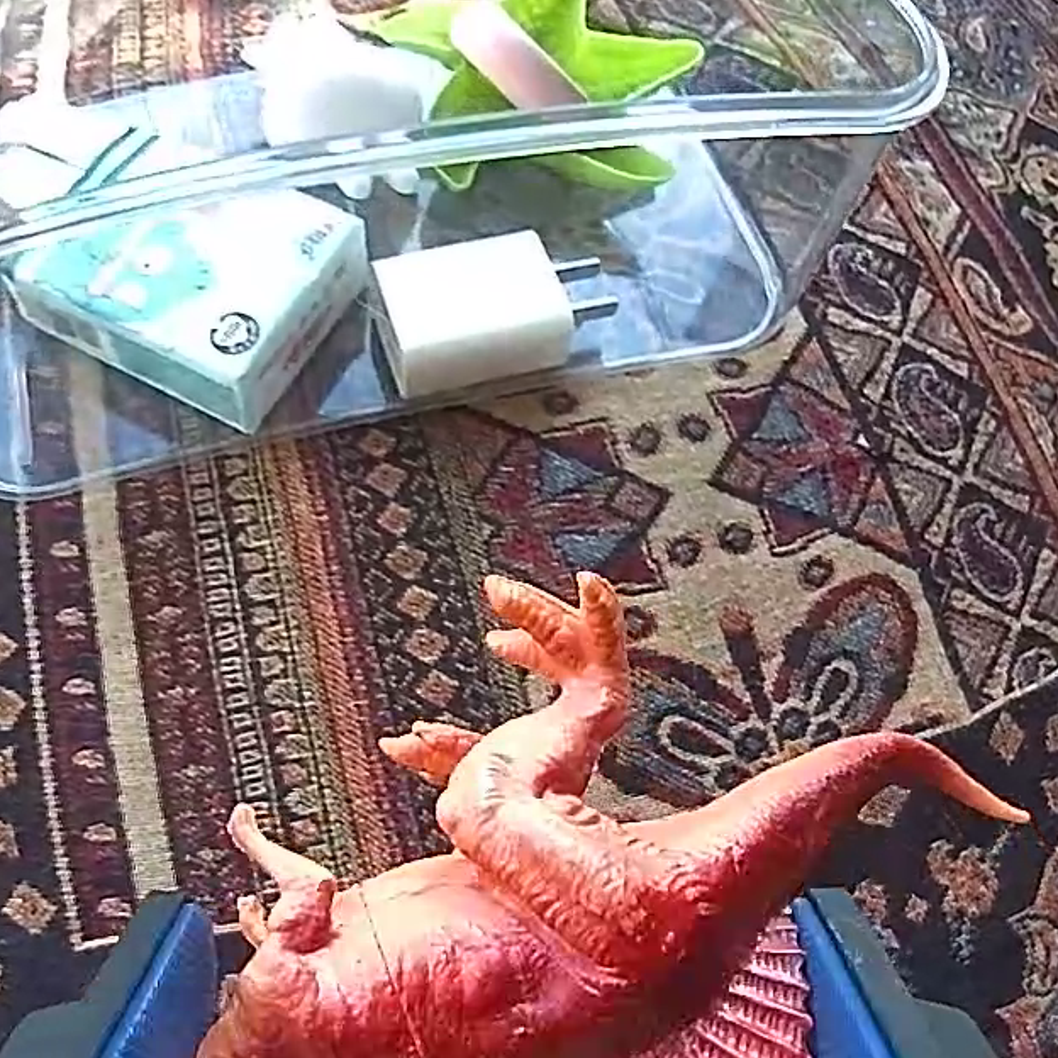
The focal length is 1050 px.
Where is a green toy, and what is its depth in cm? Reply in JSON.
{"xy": [541, 53], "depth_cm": 23.9}
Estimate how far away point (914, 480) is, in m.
0.258
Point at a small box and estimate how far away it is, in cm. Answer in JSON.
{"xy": [211, 307], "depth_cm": 21.9}
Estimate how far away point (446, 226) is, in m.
0.231
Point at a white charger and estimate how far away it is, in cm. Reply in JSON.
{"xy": [482, 316], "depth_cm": 23.5}
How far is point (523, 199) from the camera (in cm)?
22.3
